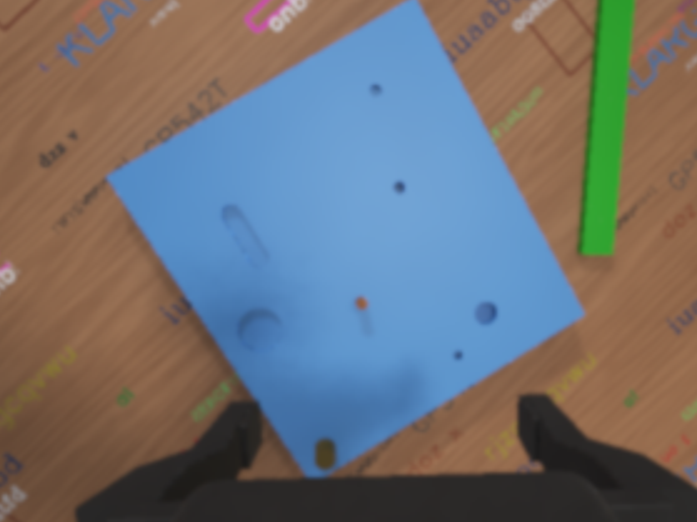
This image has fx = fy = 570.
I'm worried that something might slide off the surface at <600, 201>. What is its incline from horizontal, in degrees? 1
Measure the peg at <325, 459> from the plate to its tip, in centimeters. 1.6
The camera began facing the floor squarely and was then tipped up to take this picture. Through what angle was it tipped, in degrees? 3
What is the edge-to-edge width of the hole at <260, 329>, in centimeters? 2.1
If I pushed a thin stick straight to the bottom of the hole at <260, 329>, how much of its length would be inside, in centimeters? 0.4
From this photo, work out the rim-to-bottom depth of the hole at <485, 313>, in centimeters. 0.8
